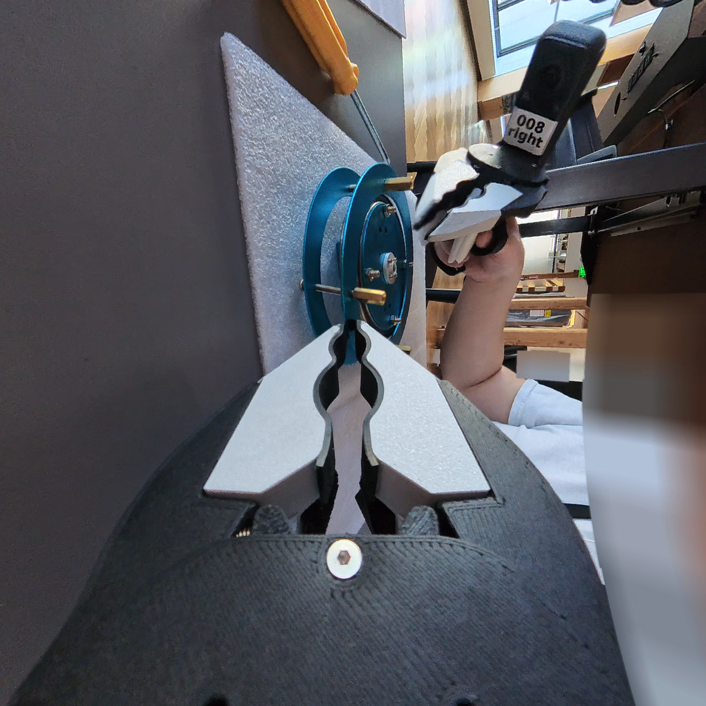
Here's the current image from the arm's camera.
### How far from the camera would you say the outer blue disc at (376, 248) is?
approx. 0.176 m

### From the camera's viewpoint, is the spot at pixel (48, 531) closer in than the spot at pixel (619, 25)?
yes

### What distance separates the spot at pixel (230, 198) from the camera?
approx. 0.121 m

